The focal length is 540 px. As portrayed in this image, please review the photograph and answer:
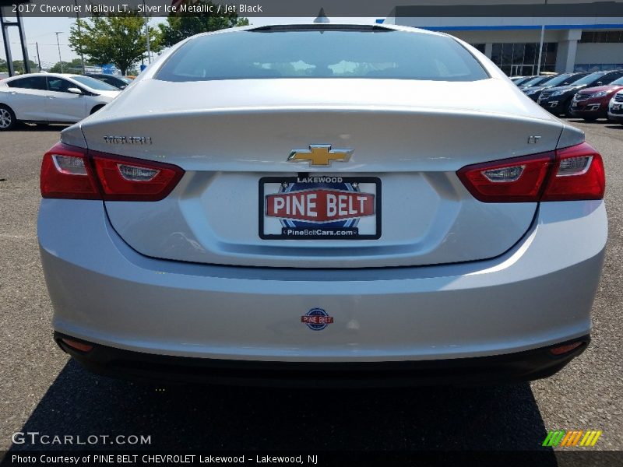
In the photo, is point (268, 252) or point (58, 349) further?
point (58, 349)

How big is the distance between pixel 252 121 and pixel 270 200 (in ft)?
0.80

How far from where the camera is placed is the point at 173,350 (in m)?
1.67

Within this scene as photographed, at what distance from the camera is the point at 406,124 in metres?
1.60

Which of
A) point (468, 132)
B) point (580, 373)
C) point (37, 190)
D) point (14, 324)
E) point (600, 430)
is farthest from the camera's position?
point (37, 190)

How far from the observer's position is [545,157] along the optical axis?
168 cm

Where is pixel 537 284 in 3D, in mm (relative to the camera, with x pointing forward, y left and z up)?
(1646, -692, -156)

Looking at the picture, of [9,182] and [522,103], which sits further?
[9,182]

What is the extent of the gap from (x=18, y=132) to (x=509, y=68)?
50.0 meters

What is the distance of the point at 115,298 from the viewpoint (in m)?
1.67

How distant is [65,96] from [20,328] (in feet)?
40.6

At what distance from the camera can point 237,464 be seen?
1.92 metres

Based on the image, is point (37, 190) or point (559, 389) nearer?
point (559, 389)

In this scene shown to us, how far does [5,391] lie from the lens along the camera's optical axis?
2334mm

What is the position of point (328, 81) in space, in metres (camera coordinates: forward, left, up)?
(1.95, -0.06, 0.55)

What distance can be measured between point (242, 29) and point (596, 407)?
2.46m

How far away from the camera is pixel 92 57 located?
46.6 m

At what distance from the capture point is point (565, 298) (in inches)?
66.9

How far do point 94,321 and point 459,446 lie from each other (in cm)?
138

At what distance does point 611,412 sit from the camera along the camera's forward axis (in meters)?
2.20

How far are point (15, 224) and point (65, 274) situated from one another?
150 inches

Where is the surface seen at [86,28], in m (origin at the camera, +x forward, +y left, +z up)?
(45.12, 18.83, 17.20)

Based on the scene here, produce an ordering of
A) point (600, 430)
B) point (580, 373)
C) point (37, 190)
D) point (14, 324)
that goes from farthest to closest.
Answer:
1. point (37, 190)
2. point (14, 324)
3. point (580, 373)
4. point (600, 430)
